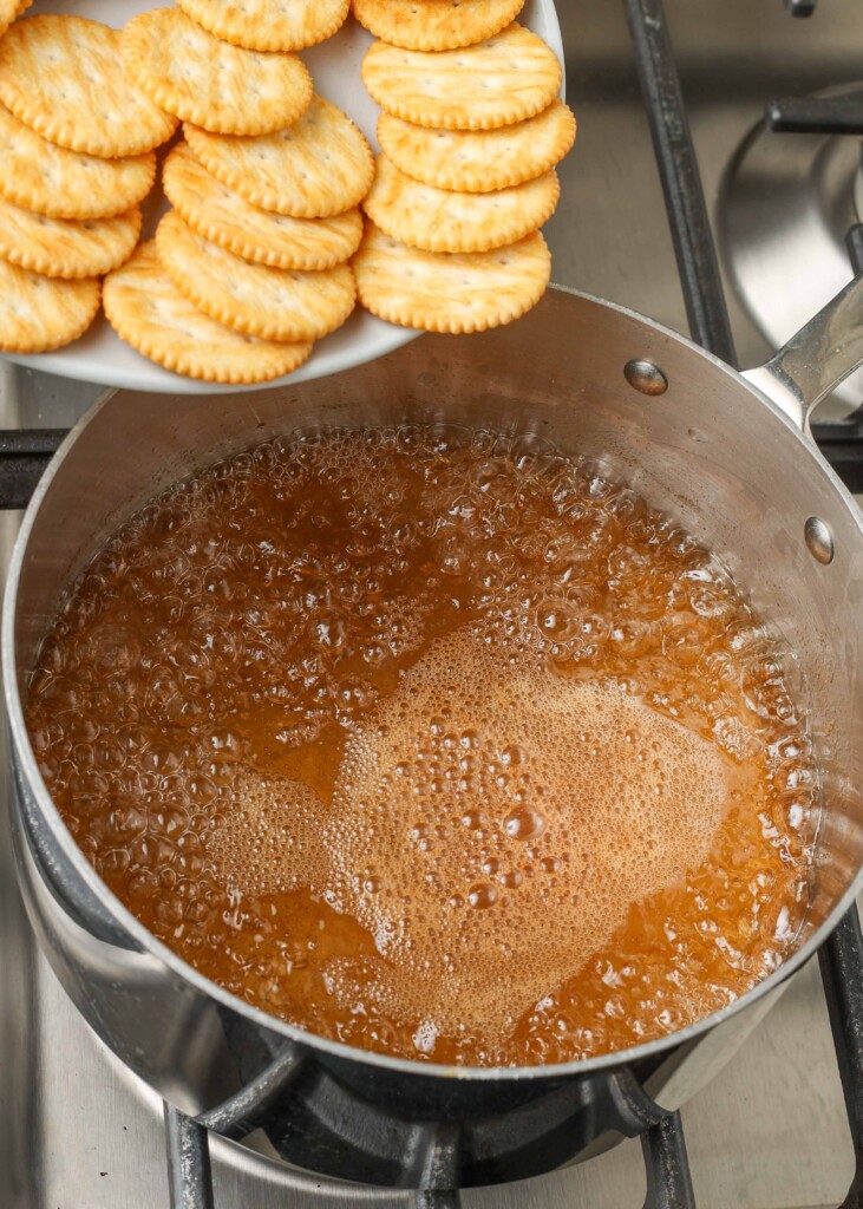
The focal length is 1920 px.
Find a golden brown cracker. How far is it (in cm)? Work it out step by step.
Location: (189, 331)
Endpoints: (106, 287), (281, 376)
Size in pixels = sqrt((281 - 106)**2 + (376 - 287)**2) = 196 px
True size ~ 4.3 cm
Depth = focal length * true size / size in pixels = 1920 * 4.3 / 196 = 42.1 cm
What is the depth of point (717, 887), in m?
0.473
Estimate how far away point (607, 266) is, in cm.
55.7
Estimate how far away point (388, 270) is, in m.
0.441
